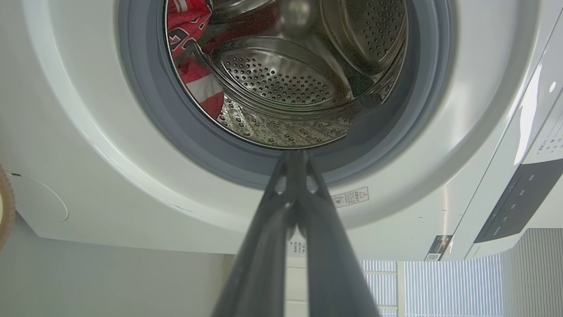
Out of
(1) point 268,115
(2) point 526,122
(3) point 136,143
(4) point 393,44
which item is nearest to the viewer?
(2) point 526,122

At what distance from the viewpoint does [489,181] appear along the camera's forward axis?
33.1 centimetres

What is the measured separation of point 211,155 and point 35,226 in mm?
379

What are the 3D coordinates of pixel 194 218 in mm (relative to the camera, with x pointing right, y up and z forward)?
(-129, -90, 424)

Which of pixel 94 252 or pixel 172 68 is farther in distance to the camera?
pixel 94 252

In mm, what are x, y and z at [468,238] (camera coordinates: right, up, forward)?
(286, -123, 401)

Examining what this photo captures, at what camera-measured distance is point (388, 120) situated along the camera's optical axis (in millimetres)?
331

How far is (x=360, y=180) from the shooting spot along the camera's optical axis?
1.226ft

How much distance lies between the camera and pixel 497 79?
0.865ft

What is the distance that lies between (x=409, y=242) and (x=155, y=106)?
40.5 cm

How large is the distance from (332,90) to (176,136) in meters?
0.465

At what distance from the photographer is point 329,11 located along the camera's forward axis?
58.2 cm

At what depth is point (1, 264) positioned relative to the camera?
0.485m

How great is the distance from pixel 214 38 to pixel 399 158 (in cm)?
54.0

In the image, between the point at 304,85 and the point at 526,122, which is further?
the point at 304,85

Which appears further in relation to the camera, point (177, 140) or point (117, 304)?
point (117, 304)

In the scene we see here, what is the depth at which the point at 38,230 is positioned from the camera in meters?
0.503

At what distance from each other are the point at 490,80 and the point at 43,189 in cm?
61.5

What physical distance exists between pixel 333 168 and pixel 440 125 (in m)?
0.142

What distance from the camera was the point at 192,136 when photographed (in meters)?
0.367

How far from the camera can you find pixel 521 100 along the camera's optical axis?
10.36 inches

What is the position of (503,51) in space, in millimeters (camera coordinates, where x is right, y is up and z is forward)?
(222, 107, 247)

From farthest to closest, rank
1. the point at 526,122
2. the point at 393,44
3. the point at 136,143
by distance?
the point at 393,44 → the point at 136,143 → the point at 526,122
